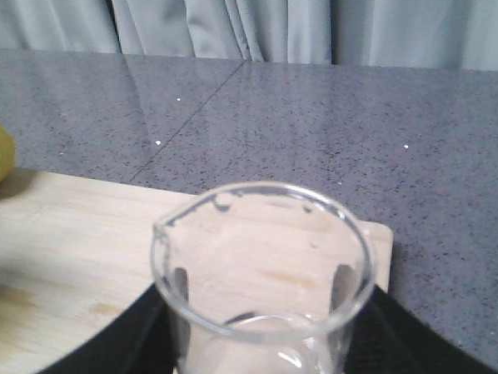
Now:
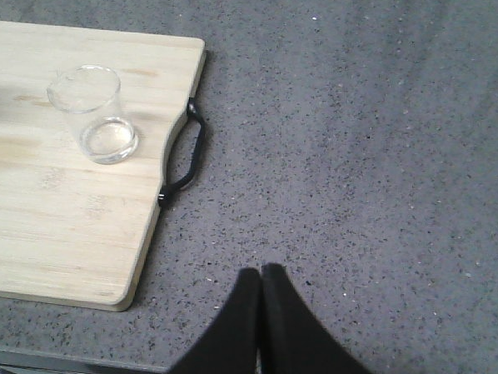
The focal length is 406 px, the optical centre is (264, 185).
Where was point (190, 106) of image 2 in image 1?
hidden
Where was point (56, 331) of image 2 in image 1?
out of view
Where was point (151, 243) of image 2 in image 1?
out of view
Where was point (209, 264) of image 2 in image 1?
out of view
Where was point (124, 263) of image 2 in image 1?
out of view
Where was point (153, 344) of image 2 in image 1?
out of view
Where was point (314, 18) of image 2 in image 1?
out of view
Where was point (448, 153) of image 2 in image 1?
out of view
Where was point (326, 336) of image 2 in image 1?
on the gripper
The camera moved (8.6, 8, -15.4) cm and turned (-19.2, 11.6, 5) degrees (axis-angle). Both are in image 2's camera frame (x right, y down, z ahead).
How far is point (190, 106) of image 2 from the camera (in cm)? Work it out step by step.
Match in image 1: hidden, so can't triangulate
Depth by eye ≈ 36.8 cm
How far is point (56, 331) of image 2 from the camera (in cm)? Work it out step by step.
Match in image 1: out of view, so can't triangulate
Depth by eye ≈ 26.7 cm
